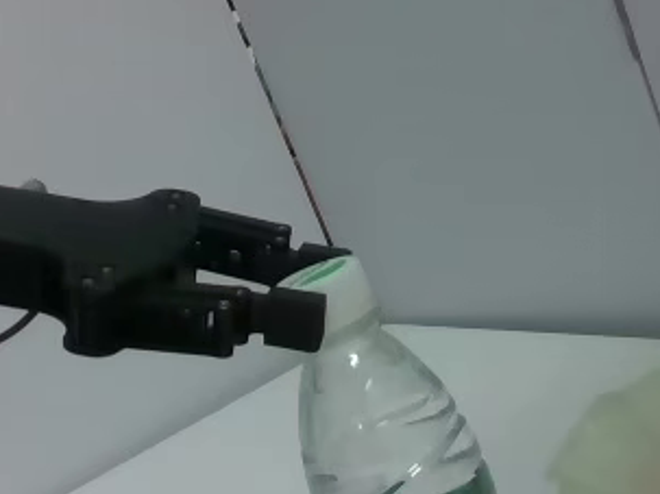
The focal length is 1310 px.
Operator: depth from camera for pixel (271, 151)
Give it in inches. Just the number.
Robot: 41.4
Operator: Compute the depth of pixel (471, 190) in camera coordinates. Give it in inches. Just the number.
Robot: 35.0
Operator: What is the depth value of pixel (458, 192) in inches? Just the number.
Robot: 35.7
